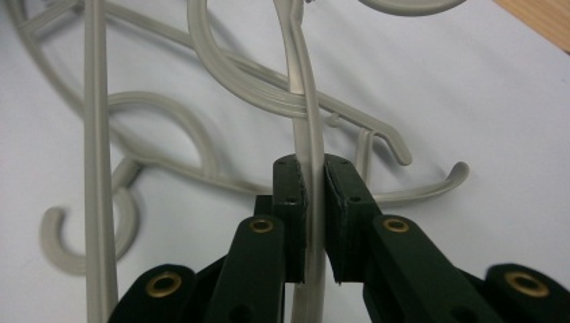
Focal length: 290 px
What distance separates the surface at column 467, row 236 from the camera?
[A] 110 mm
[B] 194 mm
[B]
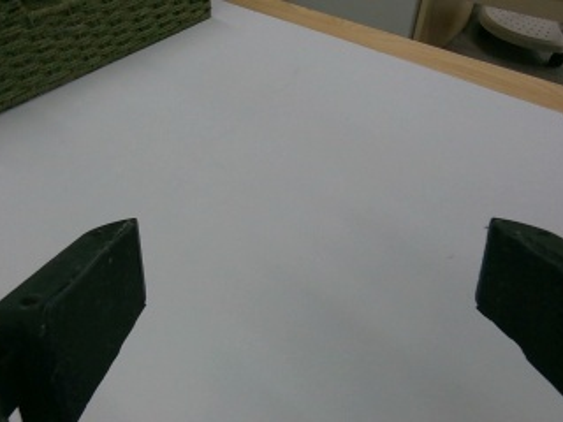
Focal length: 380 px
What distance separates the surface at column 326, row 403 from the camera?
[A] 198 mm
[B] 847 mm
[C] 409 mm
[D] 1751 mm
[A]
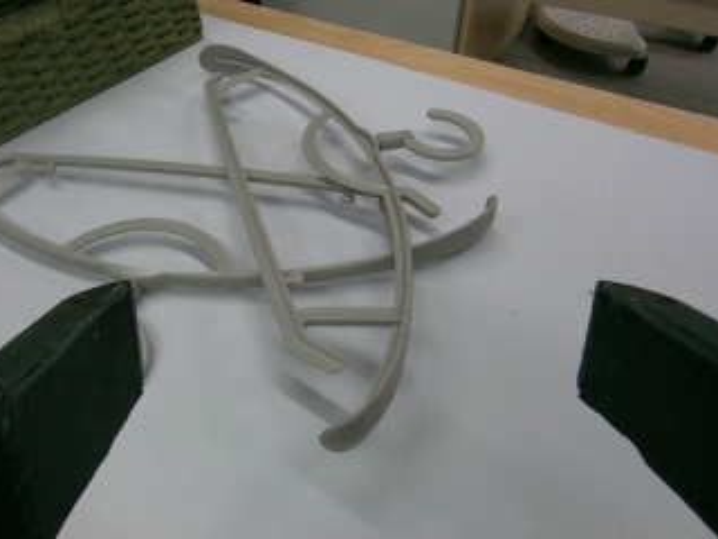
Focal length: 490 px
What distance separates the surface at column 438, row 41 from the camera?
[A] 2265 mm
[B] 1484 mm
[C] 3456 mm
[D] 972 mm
[B]
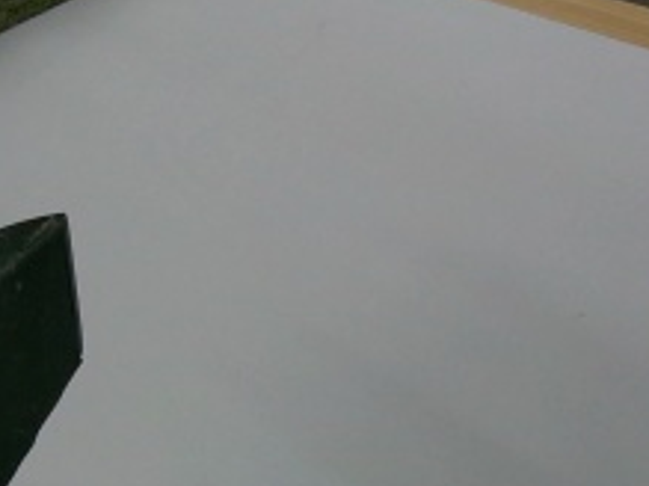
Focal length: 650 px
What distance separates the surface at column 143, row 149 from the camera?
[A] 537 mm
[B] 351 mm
[B]
